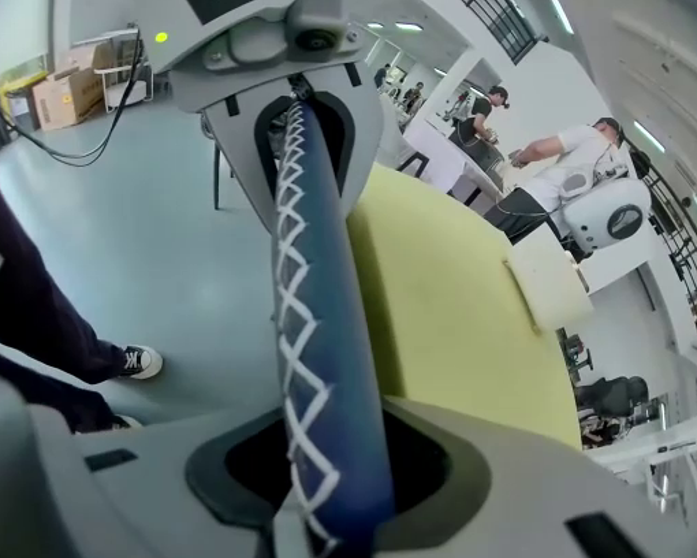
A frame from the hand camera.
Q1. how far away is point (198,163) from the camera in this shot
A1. 45.5 inches

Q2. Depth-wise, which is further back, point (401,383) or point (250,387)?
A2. Point (250,387)

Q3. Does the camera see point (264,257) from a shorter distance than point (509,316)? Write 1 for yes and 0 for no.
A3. 0

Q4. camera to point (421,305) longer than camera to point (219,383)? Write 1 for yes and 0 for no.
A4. 0

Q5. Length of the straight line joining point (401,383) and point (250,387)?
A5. 30.3 inches

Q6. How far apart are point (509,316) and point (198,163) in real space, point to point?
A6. 70.9 inches

